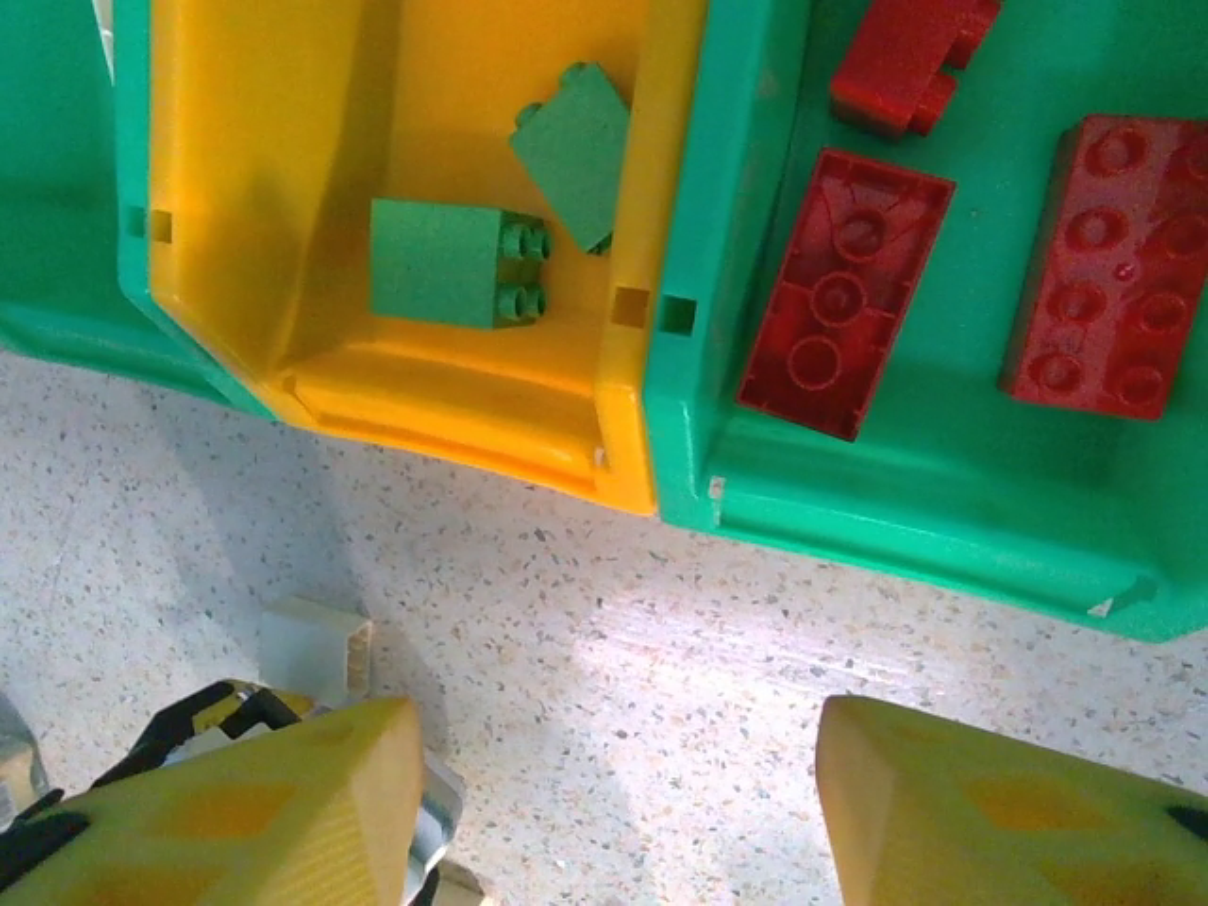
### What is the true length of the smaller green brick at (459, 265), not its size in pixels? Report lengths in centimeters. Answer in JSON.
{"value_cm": 4.6}

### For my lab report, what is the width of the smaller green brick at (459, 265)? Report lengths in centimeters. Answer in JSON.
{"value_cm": 3.0}

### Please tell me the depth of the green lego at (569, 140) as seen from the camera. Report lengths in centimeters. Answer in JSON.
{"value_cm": 19.7}

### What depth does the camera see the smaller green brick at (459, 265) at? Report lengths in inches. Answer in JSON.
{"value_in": 7.7}

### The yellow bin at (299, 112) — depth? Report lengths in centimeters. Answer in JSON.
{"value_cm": 19.7}

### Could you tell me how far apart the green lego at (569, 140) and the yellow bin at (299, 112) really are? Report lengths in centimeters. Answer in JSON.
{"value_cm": 7.3}

